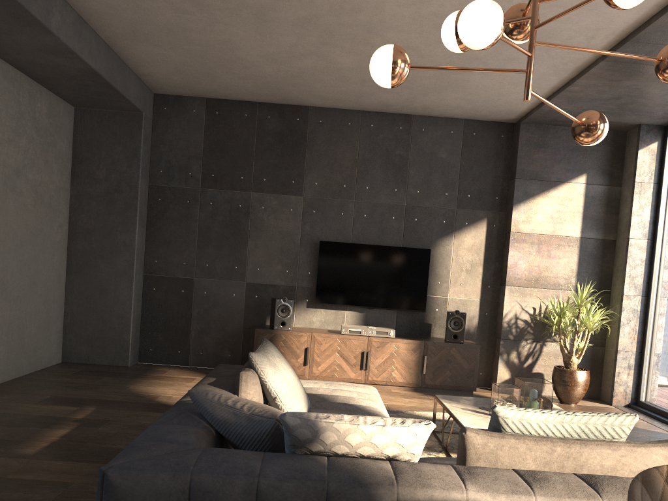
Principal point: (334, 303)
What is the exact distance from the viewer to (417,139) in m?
6.54

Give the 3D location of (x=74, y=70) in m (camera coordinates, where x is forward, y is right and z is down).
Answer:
(4.93, -2.22, -1.99)

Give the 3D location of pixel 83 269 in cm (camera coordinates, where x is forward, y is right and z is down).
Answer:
(625, -272, -37)

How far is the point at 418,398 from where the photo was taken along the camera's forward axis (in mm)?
5816

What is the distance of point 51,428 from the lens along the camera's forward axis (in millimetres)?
3939

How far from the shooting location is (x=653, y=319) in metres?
6.07

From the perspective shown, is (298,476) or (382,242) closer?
(298,476)

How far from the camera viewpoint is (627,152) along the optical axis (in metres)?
6.33

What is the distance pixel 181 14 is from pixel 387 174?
2915mm

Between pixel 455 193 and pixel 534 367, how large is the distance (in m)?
2.17

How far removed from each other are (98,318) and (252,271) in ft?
5.75

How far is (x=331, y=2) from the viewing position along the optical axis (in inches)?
156

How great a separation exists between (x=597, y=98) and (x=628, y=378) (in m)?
2.92

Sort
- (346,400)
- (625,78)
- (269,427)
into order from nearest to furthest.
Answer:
1. (269,427)
2. (346,400)
3. (625,78)

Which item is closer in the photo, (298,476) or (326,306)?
(298,476)

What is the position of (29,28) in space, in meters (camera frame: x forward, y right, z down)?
(4.06, -2.15, -1.94)

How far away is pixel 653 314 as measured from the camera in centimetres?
609

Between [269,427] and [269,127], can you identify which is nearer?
[269,427]

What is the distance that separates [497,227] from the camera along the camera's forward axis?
6611 mm

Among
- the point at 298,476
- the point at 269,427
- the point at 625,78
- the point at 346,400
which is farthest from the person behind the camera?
the point at 625,78

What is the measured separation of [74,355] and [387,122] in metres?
4.34

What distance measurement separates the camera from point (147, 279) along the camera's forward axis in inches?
259

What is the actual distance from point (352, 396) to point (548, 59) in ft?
10.4
